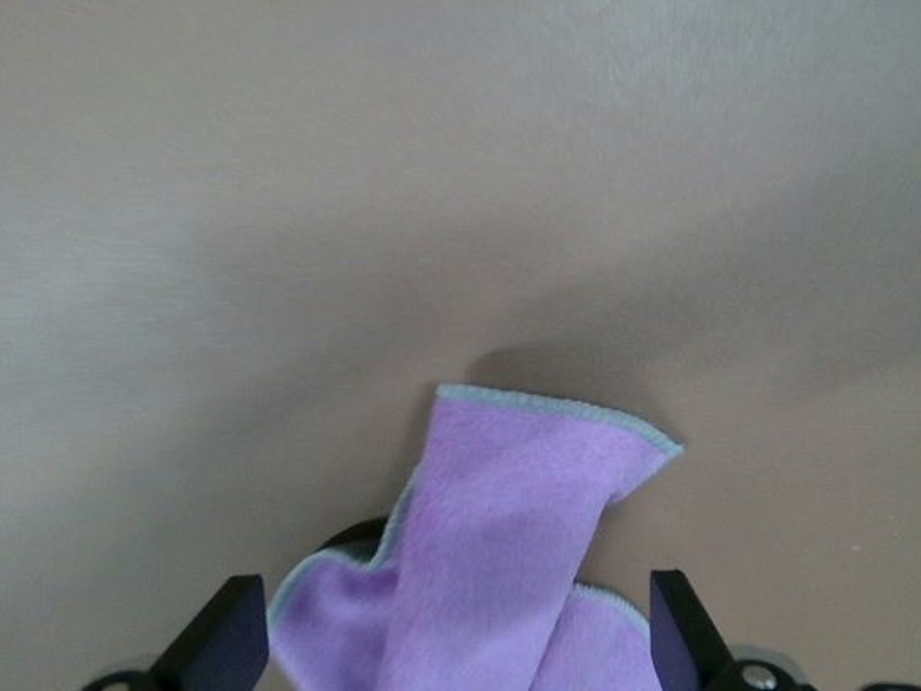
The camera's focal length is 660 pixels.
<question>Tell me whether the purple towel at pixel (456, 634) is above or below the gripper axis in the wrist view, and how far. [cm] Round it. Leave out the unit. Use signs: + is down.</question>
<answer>+4</answer>
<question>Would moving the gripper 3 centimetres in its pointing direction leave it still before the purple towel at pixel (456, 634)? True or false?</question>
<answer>true</answer>
